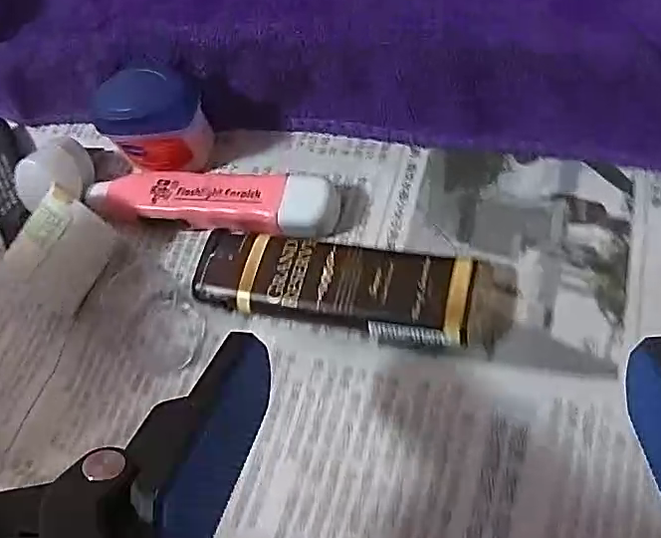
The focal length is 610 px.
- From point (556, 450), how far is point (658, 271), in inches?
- approx. 2.1 inches
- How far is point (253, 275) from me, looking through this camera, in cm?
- approx. 16.3 centimetres
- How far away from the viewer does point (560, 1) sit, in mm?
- approx. 178 millimetres
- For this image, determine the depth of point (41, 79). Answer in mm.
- approx. 209 millimetres
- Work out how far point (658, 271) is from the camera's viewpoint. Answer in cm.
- approx. 13.9 centimetres
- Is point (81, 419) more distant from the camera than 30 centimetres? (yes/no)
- no
